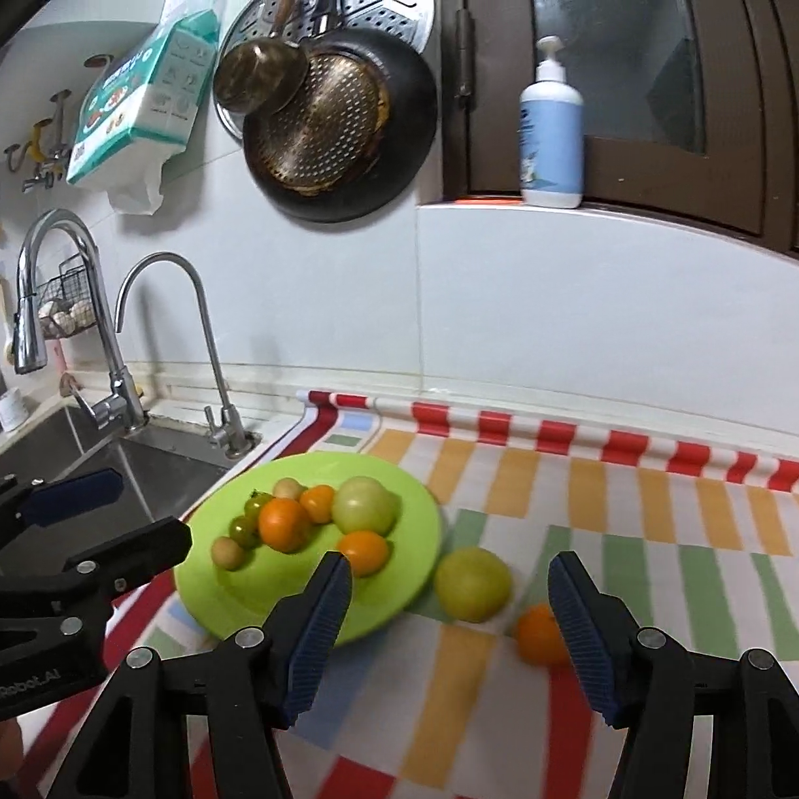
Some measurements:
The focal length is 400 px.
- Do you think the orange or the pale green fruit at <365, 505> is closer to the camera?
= orange
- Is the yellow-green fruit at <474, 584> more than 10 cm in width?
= no
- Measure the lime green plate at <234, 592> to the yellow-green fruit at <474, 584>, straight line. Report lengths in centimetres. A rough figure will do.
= 18
